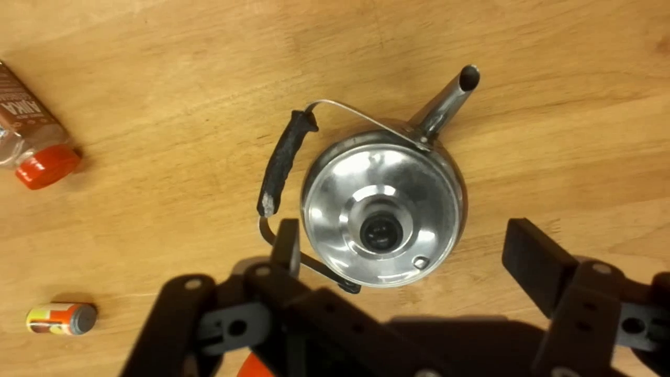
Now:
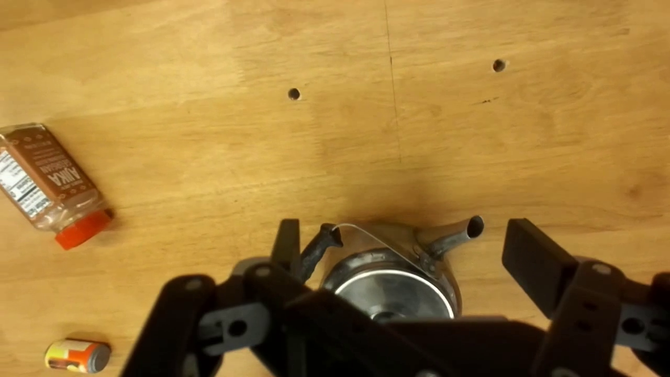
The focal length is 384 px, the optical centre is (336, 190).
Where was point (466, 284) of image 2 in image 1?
[474, 187]
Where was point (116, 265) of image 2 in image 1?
[92, 212]
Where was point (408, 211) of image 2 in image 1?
[398, 106]
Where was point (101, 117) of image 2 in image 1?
[56, 41]
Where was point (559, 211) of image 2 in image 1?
[575, 83]
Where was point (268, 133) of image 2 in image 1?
[233, 34]
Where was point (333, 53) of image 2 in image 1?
out of view
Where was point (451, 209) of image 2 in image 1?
hidden
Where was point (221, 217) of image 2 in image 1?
[194, 141]
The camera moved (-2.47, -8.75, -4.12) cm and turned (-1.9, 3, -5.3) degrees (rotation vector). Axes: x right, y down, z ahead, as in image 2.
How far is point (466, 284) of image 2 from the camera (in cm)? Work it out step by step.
Same point in image 1: (474, 187)
Lens distortion: small
Corrected for the turn = (474, 187) rotated by (1.9, -3, 5.3) degrees = (452, 186)
Parallax in y = 186 - 284 = -98 px
Pixels from centre = 186 - 190 = -4 px
Depth = (focal length * move down - pixels from centre * move ahead) / parallax = (384 * (-8.75) - (-4) * (-4.12)) / (-98) = (-3360 - 16.48) / (-98) = -3376.48 / (-98) = 34.5 cm
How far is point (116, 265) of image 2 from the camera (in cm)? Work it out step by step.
Same point in image 1: (92, 212)
Lens distortion: small
Corrected for the turn = (92, 212) rotated by (1.9, -3, 5.3) degrees = (62, 175)
Parallax in y = 175 - 265 = -90 px
Pixels from centre = 175 - 190 = -15 px
Depth = (focal length * move down - pixels from centre * move ahead) / parallax = (384 * (-8.75) - (-15) * (-4.12)) / (-90) = (-3360 - 61.8) / (-90) = -3421.8 / (-90) = 38.0 cm
